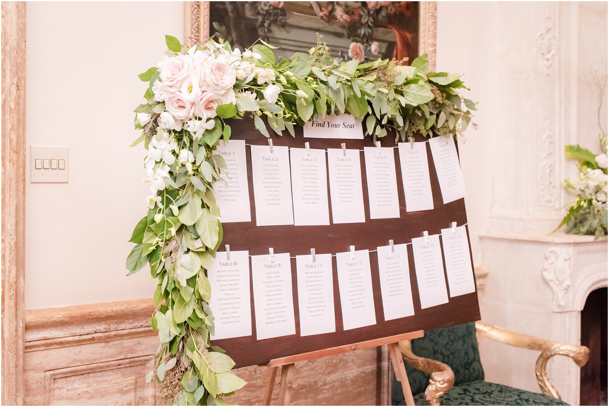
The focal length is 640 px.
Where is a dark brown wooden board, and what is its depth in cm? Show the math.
Position in the image: (341, 243)
Edges: (219, 249), (476, 294)
Apparent span = sqrt((476 - 219)^2 + (294 - 249)^2) = 261 px
Physical span ≈ 73.1 cm
Distance = focal length * physical span / apparent span = 640 * 73.1 / 261 = 179.2 cm
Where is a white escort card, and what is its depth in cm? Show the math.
Position in the image: (230, 294)
Edges: (230, 252), (232, 337)
Apparent span = sqrt((232 - 230)^2 + (337 - 252)^2) = 85 px
Physical span ≈ 21.5 cm
Distance = focal length * physical span / apparent span = 640 * 21.5 / 85 = 161.9 cm
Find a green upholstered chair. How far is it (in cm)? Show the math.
Position in the image: (464, 371)
Edges: (393, 382), (587, 361)
Apparent span = sqrt((587 - 393)^2 + (382 - 361)^2) = 195 px
Physical span ≈ 69.0 cm
Distance = focal length * physical span / apparent span = 640 * 69.0 / 195 = 226.5 cm
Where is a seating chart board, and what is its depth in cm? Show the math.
Position in the image: (343, 244)
Edges: (215, 290), (467, 239)
Apparent span = sqrt((467 - 215)^2 + (290 - 239)^2) = 257 px
Physical span ≈ 73.4 cm
Distance = focal length * physical span / apparent span = 640 * 73.4 / 257 = 182.8 cm
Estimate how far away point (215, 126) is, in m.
1.586
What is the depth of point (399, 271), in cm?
187.1
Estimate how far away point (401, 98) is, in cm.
183.2
